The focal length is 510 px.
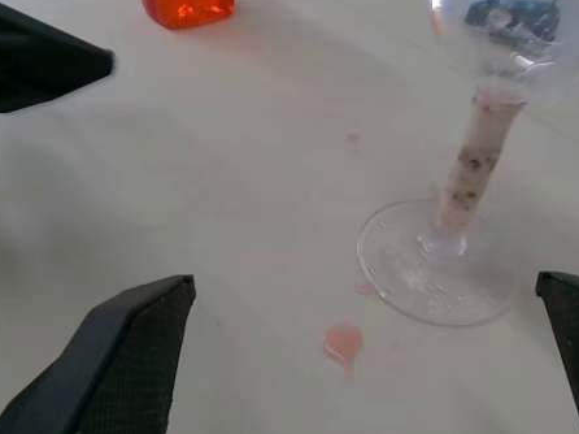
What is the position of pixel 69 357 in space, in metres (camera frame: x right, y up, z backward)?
(-0.029, -0.018, -0.067)

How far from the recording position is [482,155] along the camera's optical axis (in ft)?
0.541

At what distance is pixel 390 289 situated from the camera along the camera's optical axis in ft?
0.630

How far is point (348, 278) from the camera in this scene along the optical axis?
0.195m

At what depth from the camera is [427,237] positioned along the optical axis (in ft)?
0.691

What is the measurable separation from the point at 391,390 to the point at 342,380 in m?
0.016

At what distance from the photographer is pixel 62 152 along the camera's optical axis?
23.9 cm

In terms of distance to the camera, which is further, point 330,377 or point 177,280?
point 330,377

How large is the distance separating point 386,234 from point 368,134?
0.229 ft

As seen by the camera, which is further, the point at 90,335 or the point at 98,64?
the point at 98,64

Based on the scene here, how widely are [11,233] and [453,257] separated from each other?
17.5 centimetres

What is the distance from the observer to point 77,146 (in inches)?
9.56

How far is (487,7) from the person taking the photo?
0.124 metres

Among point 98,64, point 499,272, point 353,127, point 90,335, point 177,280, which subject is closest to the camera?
point 90,335

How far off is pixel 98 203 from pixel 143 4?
0.182m

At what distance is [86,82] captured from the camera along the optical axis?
0.158 meters

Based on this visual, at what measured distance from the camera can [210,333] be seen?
17.0cm

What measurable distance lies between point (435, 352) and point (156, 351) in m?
0.119

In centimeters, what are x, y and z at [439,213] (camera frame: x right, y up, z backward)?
(6.2, 0.1, -20.8)

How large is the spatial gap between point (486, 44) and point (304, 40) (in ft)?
0.722

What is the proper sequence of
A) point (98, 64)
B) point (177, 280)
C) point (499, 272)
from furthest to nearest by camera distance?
1. point (499, 272)
2. point (98, 64)
3. point (177, 280)

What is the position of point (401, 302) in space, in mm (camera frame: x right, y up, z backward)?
(42, -32, -188)

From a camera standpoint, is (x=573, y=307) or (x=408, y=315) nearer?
(x=573, y=307)
